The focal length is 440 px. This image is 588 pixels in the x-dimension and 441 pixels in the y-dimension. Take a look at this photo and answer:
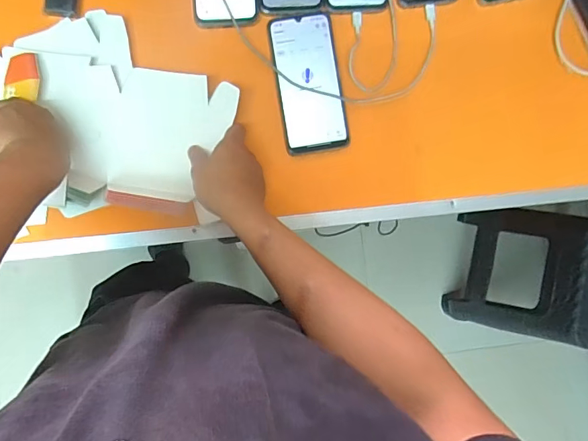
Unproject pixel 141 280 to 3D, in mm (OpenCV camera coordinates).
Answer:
(-438, 172, 1224)

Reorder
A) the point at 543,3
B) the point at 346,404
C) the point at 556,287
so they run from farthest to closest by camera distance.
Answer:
the point at 556,287, the point at 543,3, the point at 346,404

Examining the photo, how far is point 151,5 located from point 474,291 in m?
1.146

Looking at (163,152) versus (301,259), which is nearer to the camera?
(301,259)

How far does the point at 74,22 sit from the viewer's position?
51.9 cm

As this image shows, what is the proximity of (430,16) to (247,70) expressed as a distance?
0.794 ft

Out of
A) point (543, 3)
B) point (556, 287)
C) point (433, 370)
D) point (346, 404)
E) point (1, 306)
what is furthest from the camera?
point (1, 306)

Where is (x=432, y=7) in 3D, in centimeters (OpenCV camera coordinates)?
(17.2, -26.7, 56.7)

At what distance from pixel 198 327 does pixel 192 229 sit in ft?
0.796

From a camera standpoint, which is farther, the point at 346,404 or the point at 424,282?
the point at 424,282

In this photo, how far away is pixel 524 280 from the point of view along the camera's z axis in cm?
111.7

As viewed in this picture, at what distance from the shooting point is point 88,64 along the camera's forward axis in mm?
509

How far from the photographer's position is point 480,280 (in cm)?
128.5

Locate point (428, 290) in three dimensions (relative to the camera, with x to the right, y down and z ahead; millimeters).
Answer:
(431, 226, 1452)

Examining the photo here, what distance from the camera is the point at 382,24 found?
0.565 metres

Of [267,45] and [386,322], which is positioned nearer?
[386,322]

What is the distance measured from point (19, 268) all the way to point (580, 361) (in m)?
1.707

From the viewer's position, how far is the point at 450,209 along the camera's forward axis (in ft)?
1.874

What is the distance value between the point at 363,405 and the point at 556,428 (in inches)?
62.93

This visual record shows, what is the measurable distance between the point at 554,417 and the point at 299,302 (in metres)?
1.540

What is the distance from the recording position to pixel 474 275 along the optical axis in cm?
130.4

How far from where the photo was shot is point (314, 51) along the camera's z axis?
54.6cm

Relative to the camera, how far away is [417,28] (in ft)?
1.863
